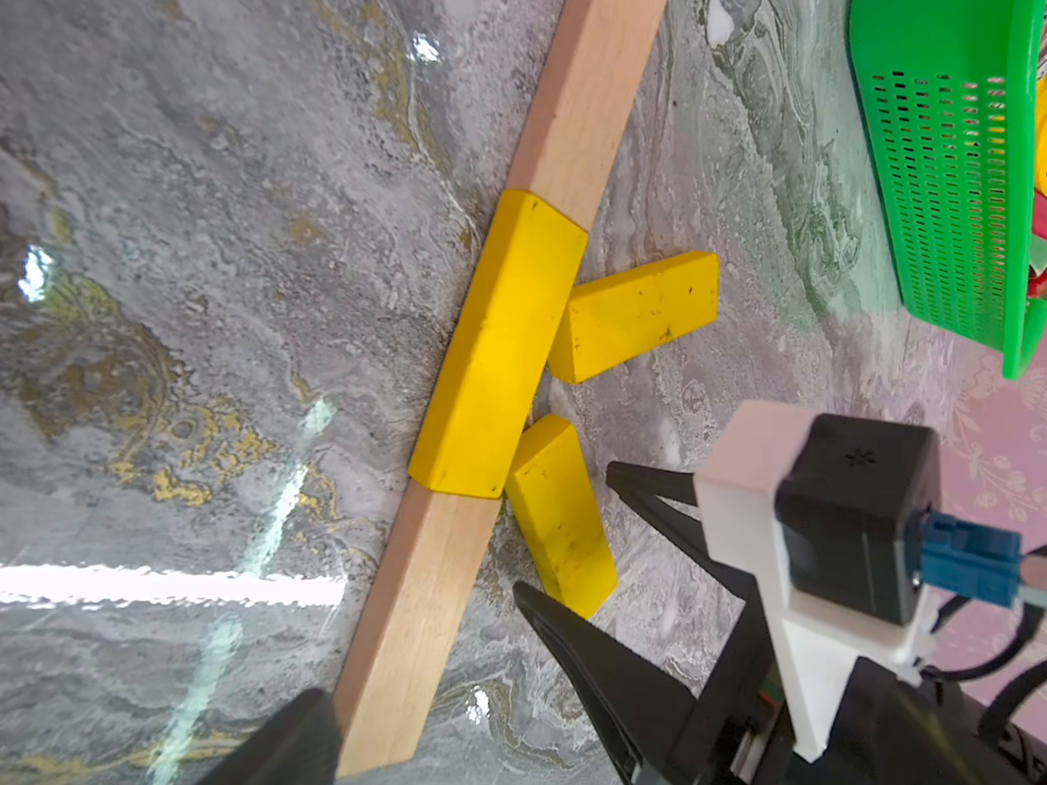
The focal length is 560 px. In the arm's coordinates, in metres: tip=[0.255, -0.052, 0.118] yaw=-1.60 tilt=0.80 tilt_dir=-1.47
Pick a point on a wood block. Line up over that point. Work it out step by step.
Wood block: pixel (440, 536)
Going straight down, the gripper lands at: (345, 478)
Error right in the picture ≈ 0.020 m
Error up in the picture ≈ -0.021 m
Picture right, in the arm's axes = (cos(yaw), sin(yaw)) = (cos(-1.60), sin(-1.60)) = (-0.029, -1.000)
Picture up, in the arm's axes = (-sin(yaw), cos(yaw)) = (1.000, -0.029)
Move = error right * picture right + error up * picture up = 0.020 * (-0.029, -1.000) + (-0.021) * (1.000, -0.029) = (-0.022, -0.019) m
Target = tip + move = (0.255, -0.052) + (-0.022, -0.019) = (0.233, -0.071) m
Length of the move = sqrt((-0.022)^2 + (-0.019)^2) = 0.029 m
Lined up already (within 0.02 m)? 0.029 >= 0.02, so no
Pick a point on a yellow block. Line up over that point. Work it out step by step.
Yellow block: pixel (533, 250)
Going straight down, the gripper lands at: (345, 478)
Error right in the picture ≈ 0.061 m
Error up in the picture ≈ 0.058 m
Picture right, in the arm's axes = (cos(yaw), sin(yaw)) = (cos(-1.60), sin(-1.60)) = (-0.029, -1.000)
Picture up, in the arm's axes = (-sin(yaw), cos(yaw)) = (1.000, -0.029)
Move = error right * picture right + error up * picture up = 0.061 * (-0.029, -1.000) + 0.058 * (1.000, -0.029) = (0.056, -0.063) m
Target = tip + move = (0.255, -0.052) + (0.056, -0.063) = (0.311, -0.115) m
Length of the move = sqrt(0.056^2 + (-0.063)^2) = 0.084 m
Lined up already (within 0.02 m)? 0.084 >= 0.02, so no
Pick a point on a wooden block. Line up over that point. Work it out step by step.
Wooden block: pixel (555, 512)
Going straight down, the gripper lands at: (345, 478)
Error right in the picture ≈ 0.068 m
Error up in the picture ≈ -0.036 m
Picture right, in the arm's axes = (cos(yaw), sin(yaw)) = (cos(-1.60), sin(-1.60)) = (-0.029, -1.000)
Picture up, in the arm's axes = (-sin(yaw), cos(yaw)) = (1.000, -0.029)
Move = error right * picture right + error up * picture up = 0.068 * (-0.029, -1.000) + (-0.036) * (1.000, -0.029) = (-0.038, -0.067) m
Target = tip + move = (0.255, -0.052) + (-0.038, -0.067) = (0.217, -0.119) m
Length of the move = sqrt((-0.038)^2 + (-0.067)^2) = 0.077 m
Lined up already (within 0.02 m)? 0.077 >= 0.02, so no
